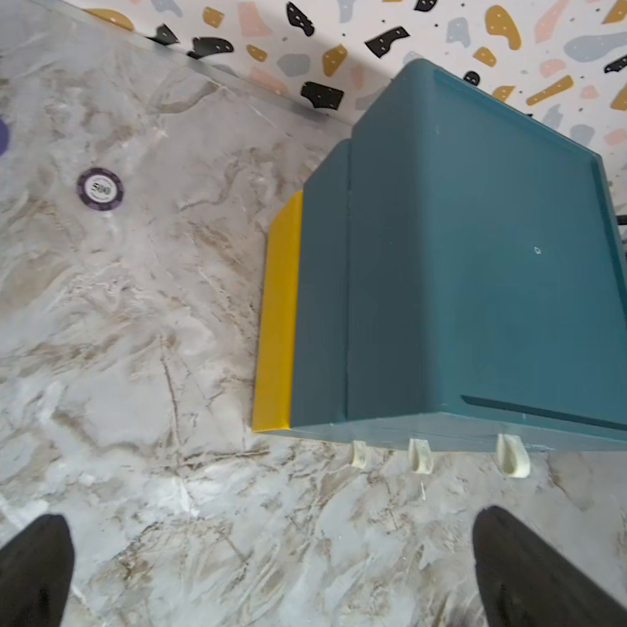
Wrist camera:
Question: How much further along its pointing direction must the tool tip go to reach the level of the yellow side strip at 280,290 (metres)?
Answer: 0.266 metres

Question: what's the side-to-side gap from the fingers to the yellow side strip at 280,290
Give it in metres.
Answer: right 0.008 metres

